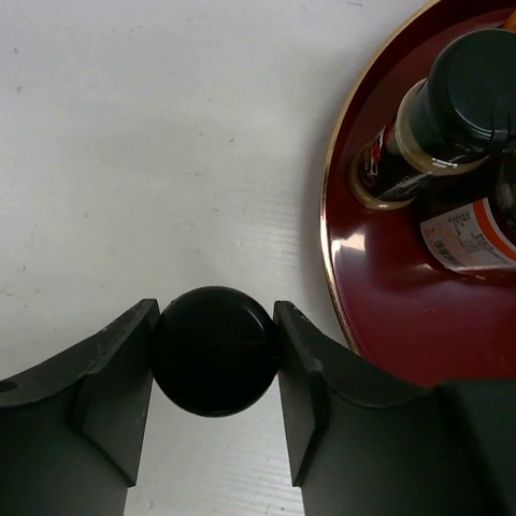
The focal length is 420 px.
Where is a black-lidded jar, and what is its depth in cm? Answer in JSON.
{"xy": [485, 97], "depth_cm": 13.6}
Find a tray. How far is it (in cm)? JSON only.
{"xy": [432, 325], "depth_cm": 23.5}
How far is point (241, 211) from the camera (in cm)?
24.2
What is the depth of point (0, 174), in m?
0.242
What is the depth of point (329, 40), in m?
0.252
